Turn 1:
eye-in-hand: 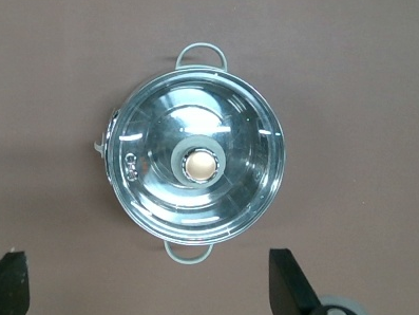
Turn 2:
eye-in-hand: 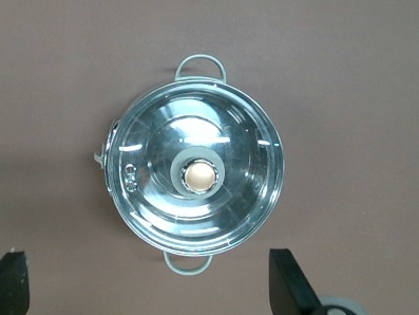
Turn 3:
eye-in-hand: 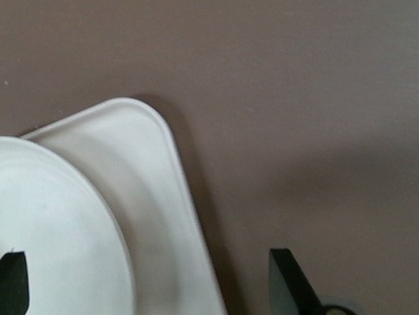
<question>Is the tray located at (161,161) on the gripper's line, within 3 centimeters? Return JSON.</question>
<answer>{"result": true}</answer>
